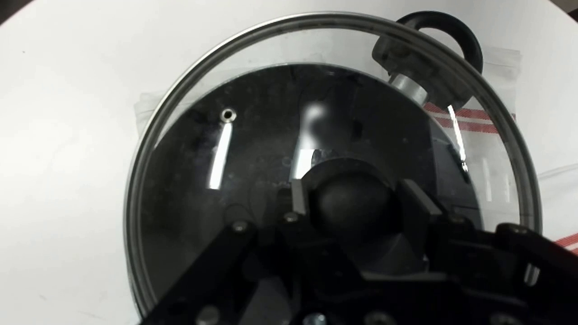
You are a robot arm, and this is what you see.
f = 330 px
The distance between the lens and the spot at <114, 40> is 34.1 centimeters.
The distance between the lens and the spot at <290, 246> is 10.8 centimeters.
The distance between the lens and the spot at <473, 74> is 22.6 centimeters.
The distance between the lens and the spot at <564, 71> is 38.7 centimeters.
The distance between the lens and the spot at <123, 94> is 33.7 centimeters.
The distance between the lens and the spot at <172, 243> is 21.0 centimeters.
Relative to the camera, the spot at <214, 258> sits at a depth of 10.1 centimeters.
